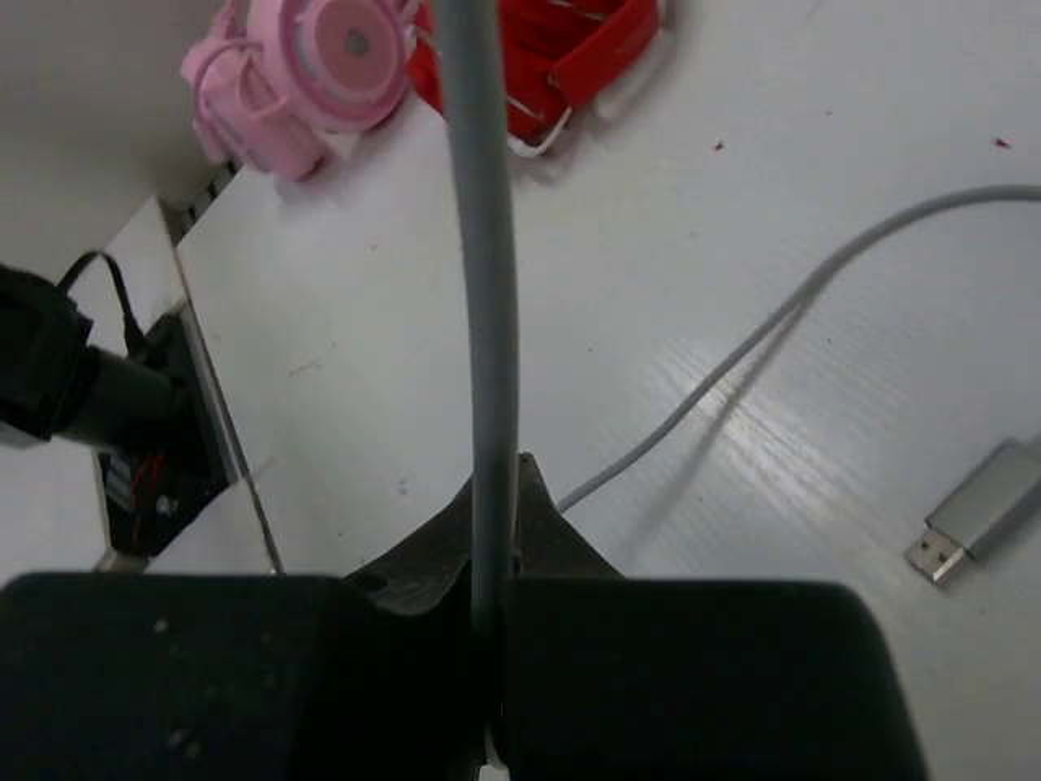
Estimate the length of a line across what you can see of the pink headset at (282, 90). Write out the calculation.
Real size ~ 13.2 cm
Endpoints: (192, 90), (404, 90)
Size in the image = 404 - 192 = 212 px
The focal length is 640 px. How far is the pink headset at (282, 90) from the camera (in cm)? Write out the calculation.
Distance from the camera = focal length * real size / size in the image = 640 * 13.2 / 212 = 39.8 cm
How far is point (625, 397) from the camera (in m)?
0.266
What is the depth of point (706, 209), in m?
0.280
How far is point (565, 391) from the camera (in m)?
0.284
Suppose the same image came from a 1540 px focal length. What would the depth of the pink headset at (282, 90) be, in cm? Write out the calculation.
Distance from the camera = focal length * real size / size in the image = 1540 * 13.2 / 212 = 95.9 cm
